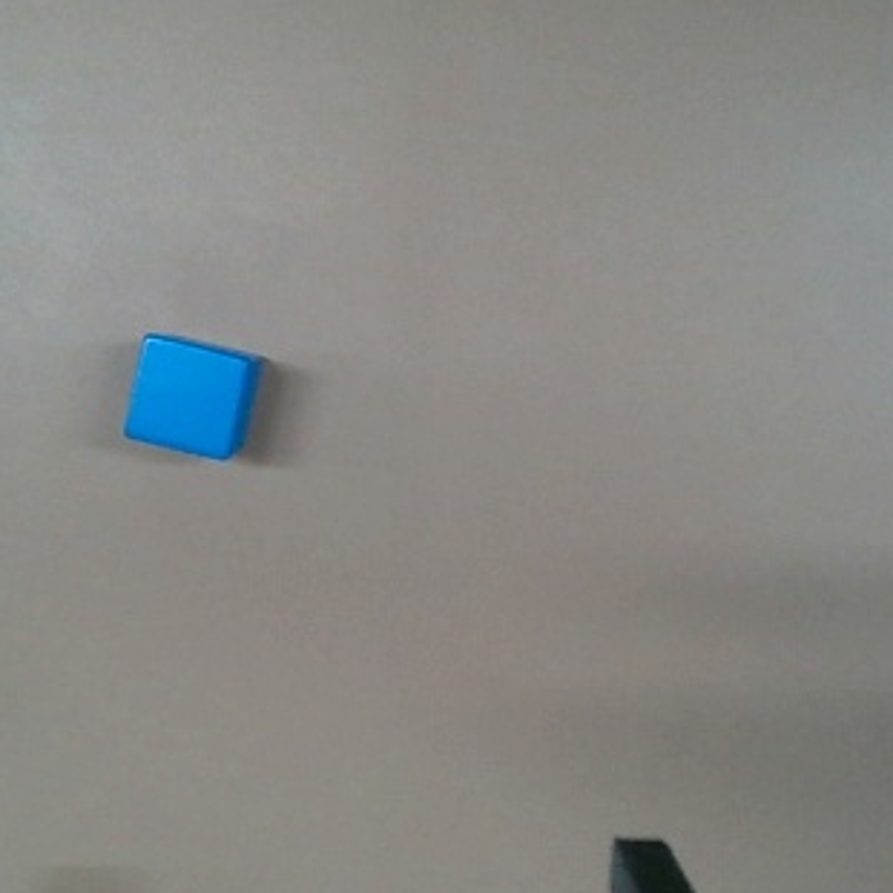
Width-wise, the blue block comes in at 5.9 cm.
